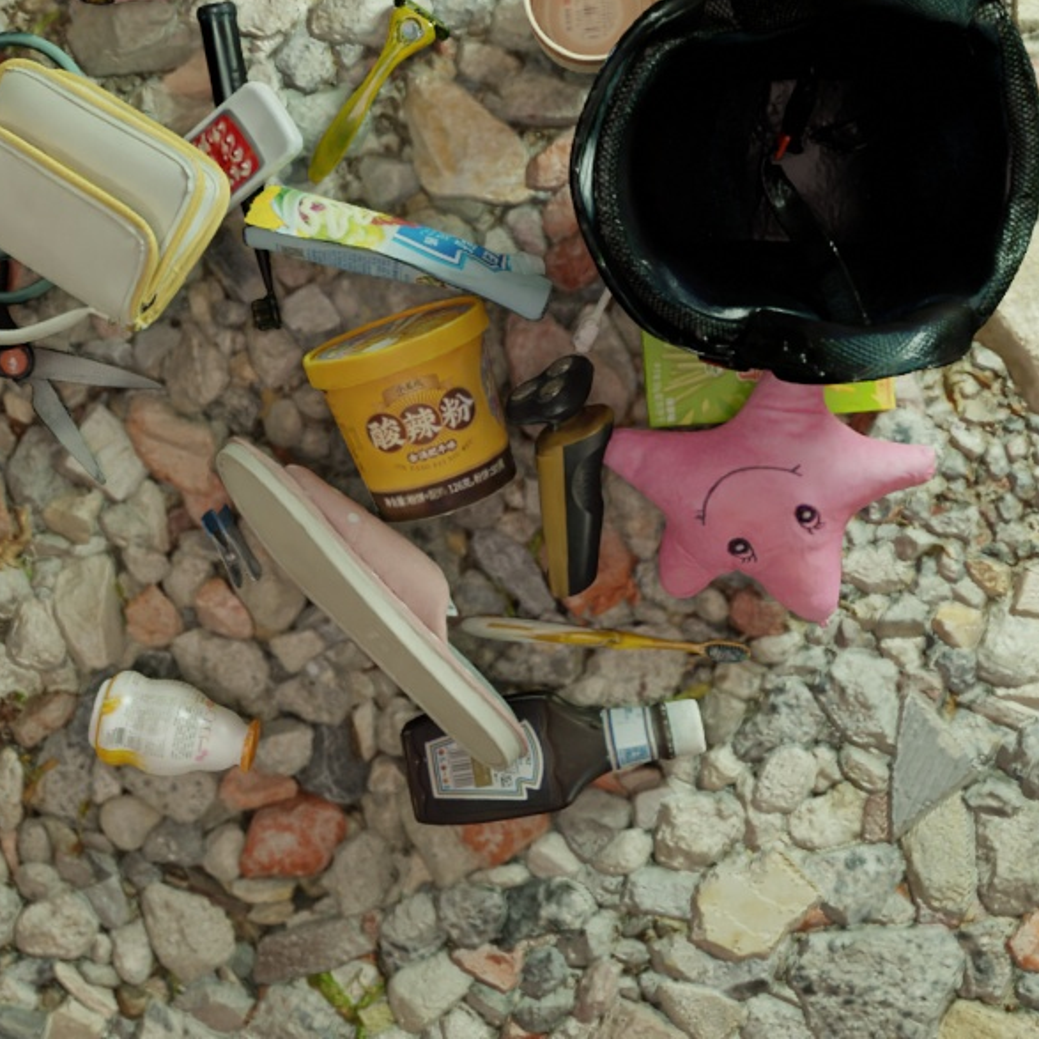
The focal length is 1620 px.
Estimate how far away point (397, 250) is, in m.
0.99
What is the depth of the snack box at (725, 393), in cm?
103.8
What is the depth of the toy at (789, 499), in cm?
101.5
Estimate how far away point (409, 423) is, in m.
0.96
